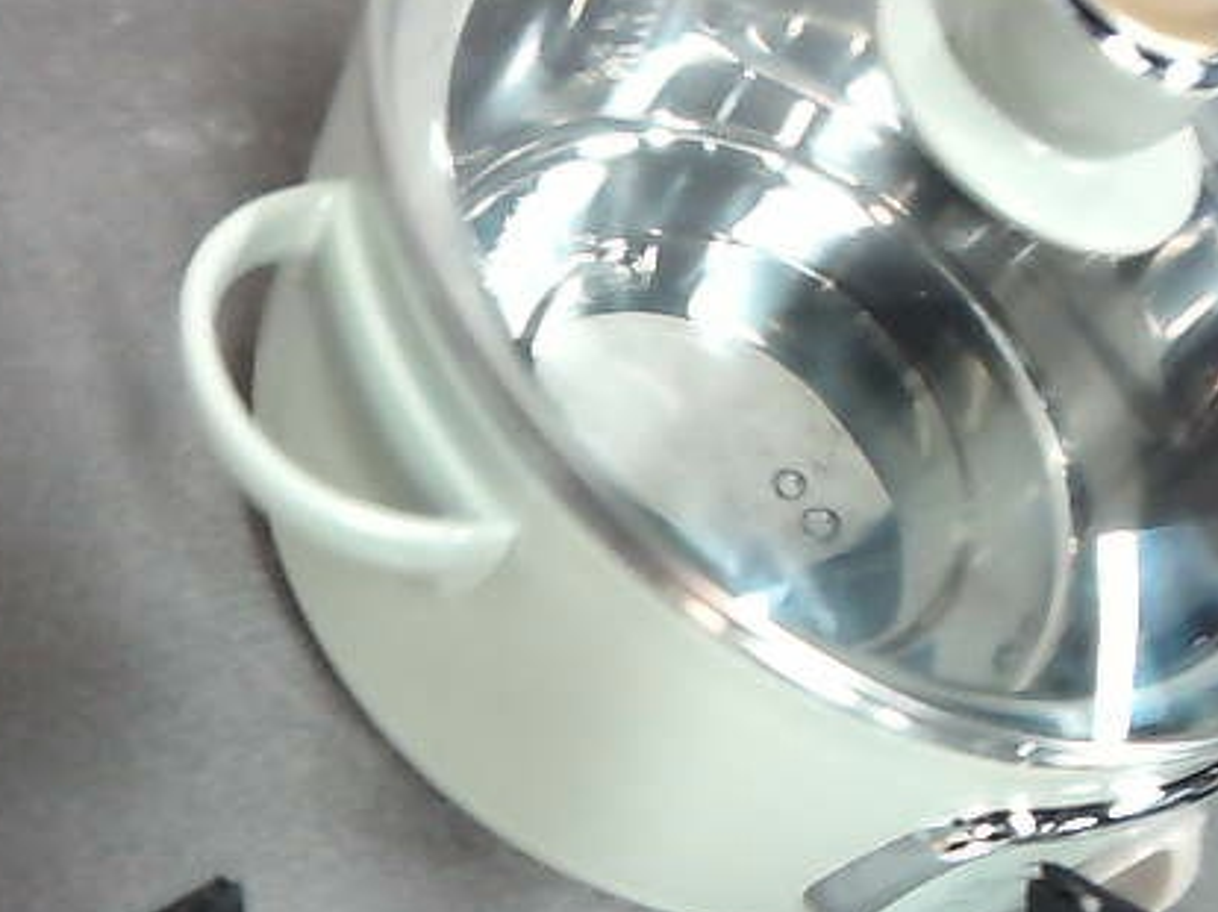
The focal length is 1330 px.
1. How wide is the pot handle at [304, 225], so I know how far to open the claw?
3.5cm
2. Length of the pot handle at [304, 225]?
6.8cm
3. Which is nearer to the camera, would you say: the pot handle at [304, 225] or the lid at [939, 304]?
the pot handle
